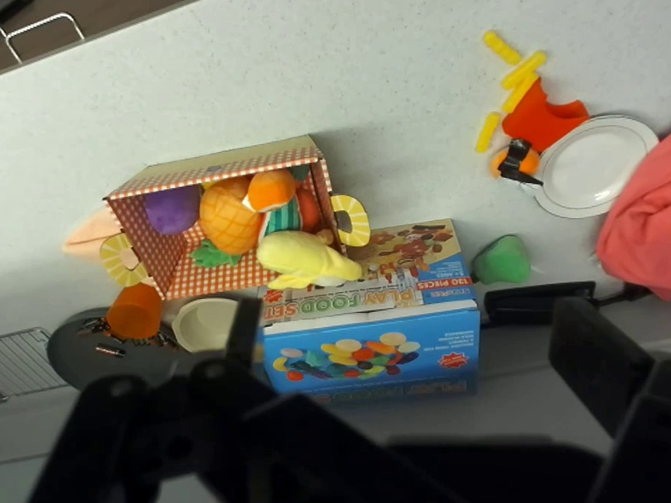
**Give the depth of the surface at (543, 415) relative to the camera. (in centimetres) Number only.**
78.7

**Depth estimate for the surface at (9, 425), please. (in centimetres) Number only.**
103.9

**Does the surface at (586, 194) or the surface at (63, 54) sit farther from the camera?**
surface at (586, 194)

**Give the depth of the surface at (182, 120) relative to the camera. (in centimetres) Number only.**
65.7

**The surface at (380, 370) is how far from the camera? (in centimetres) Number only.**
71.8

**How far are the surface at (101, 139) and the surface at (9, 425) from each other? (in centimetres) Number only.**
71.4

